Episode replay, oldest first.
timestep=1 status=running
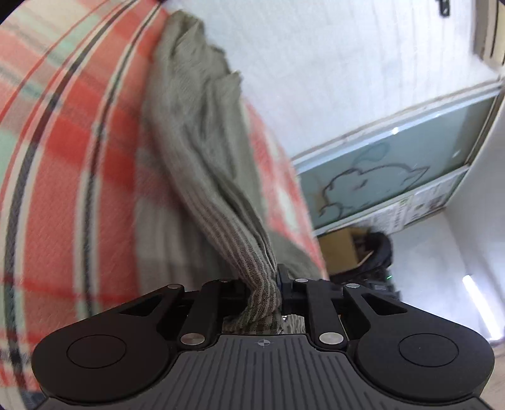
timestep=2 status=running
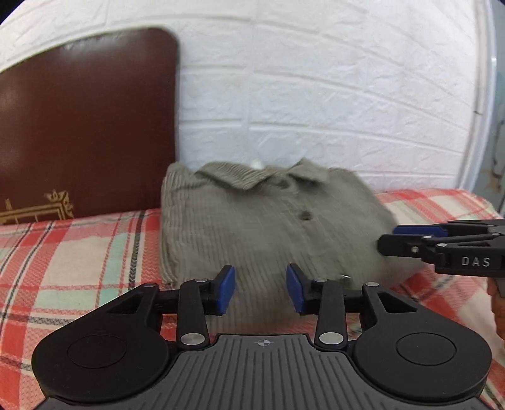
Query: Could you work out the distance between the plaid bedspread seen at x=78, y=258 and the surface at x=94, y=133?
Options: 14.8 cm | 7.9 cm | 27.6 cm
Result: 14.8 cm
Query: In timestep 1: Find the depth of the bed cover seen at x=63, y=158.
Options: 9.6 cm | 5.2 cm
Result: 9.6 cm
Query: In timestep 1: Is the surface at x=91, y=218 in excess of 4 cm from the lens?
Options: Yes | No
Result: Yes
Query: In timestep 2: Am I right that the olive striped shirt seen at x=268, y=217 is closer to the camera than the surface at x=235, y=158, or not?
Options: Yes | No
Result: Yes
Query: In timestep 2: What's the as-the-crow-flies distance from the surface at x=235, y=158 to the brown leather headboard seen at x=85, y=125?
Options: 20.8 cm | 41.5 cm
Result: 20.8 cm
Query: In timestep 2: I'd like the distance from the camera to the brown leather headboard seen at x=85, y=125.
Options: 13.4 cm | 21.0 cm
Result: 21.0 cm
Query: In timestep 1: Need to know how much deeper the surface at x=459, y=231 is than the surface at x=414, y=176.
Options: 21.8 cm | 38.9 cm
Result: 38.9 cm
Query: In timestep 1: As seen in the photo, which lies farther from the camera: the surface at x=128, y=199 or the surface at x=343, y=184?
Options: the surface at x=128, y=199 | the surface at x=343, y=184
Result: the surface at x=343, y=184
